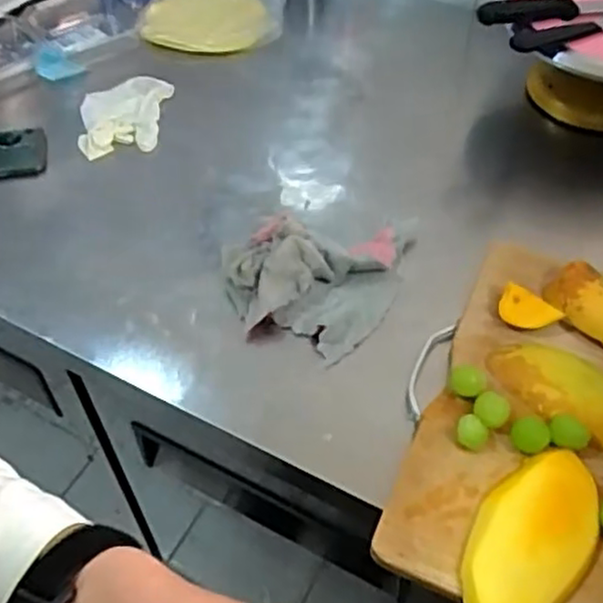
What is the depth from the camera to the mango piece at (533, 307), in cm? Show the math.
Opposite edges: (502, 288), (559, 321)
Real span across the line of sight ~ 6.2 cm
Span in the image = sqrt((559 - 502)**2 + (321 - 288)**2) = 66 px
Focal length ~ 690 px
Depth = focal length * real span / span in the image = 690 * 6.2 / 66 = 64.8 cm
